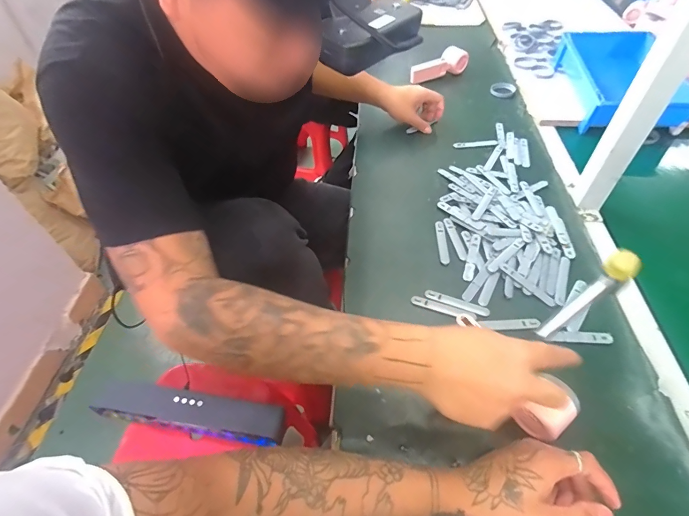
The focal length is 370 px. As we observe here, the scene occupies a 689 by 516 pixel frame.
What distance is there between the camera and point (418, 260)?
2.029ft

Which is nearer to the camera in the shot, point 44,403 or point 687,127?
point 687,127

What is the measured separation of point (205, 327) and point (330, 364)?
11.9cm

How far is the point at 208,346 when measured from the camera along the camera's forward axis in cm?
34.7

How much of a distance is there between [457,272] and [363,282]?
0.494 ft

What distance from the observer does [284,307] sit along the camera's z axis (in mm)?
353

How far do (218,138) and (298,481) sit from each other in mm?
451

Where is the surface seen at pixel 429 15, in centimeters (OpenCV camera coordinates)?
(29.0, -83.2, 127.7)

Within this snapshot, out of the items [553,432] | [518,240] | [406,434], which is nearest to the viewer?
[553,432]

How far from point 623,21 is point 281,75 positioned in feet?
4.16

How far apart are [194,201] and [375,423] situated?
1.370ft

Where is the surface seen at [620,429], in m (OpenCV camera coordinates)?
(0.323, 0.200, 0.441)

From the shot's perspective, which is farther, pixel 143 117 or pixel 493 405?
pixel 143 117

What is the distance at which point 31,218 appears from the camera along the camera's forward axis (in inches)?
49.60

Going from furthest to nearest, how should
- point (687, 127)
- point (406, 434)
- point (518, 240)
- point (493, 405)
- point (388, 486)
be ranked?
point (687, 127) > point (518, 240) > point (406, 434) > point (388, 486) > point (493, 405)

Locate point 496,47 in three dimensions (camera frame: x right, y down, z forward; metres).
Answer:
(0.441, -0.612, 1.082)

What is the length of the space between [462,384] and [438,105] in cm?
66.6

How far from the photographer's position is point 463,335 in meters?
0.35

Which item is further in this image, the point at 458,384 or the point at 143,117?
the point at 143,117

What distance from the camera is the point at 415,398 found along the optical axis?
47.8 cm

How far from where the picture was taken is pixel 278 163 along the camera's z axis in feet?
2.24

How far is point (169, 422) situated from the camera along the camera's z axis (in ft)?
2.36

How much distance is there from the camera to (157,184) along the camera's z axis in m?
0.51
